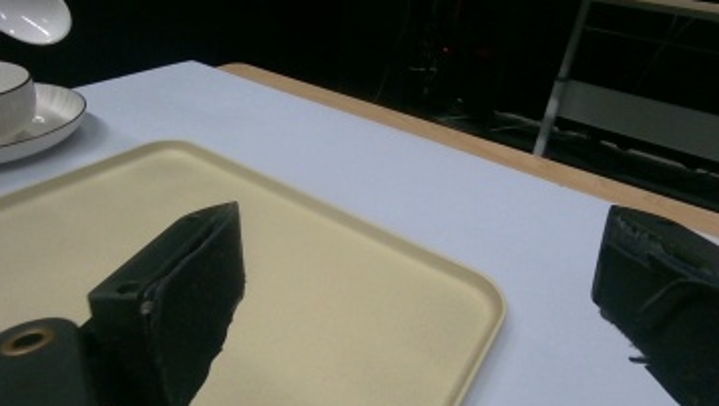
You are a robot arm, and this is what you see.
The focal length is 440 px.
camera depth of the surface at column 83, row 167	397 mm
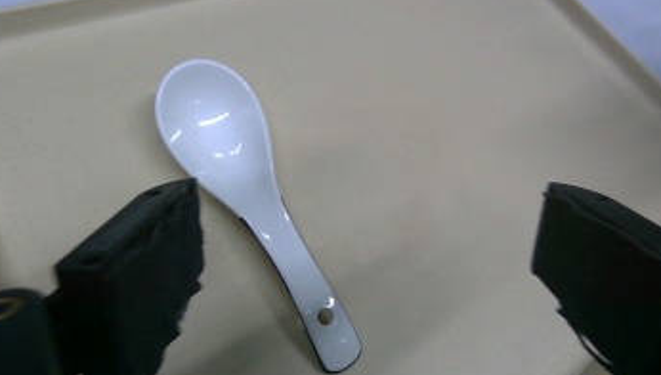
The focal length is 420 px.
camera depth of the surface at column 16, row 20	181 mm
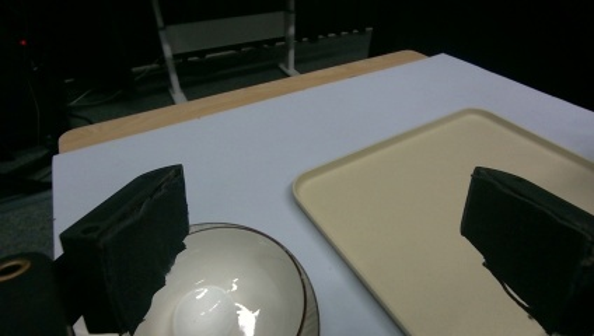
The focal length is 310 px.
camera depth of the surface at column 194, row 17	1845 mm
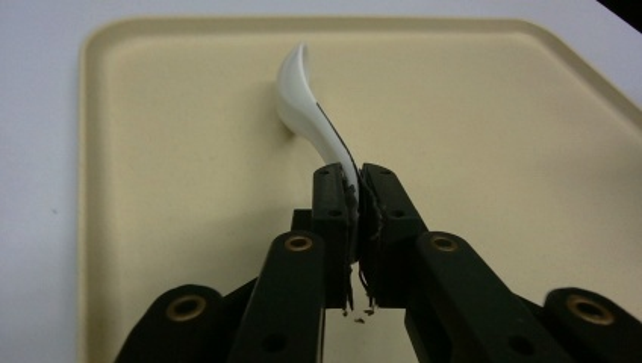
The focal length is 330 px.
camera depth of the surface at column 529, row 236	177 mm
